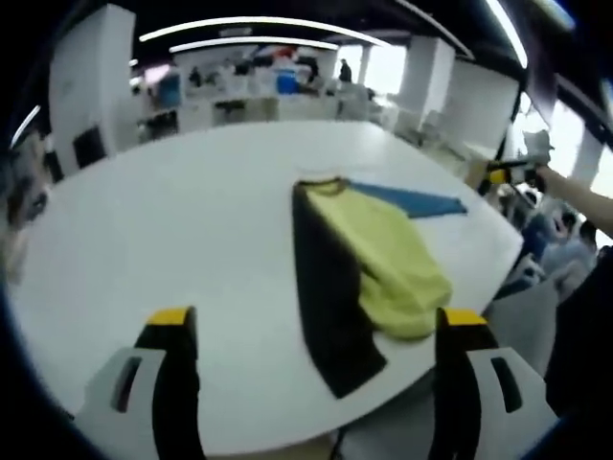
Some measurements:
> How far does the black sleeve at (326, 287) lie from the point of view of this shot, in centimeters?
30.5
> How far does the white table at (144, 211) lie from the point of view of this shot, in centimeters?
38.9
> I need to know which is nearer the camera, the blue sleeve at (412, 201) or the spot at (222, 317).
spot at (222, 317)
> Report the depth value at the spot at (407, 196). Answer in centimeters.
56.2
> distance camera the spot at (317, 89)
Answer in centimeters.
222.8
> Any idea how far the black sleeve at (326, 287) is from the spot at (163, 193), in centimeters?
49.8
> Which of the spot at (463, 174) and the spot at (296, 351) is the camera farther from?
spot at (463, 174)
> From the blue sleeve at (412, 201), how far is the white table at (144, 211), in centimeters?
73.9
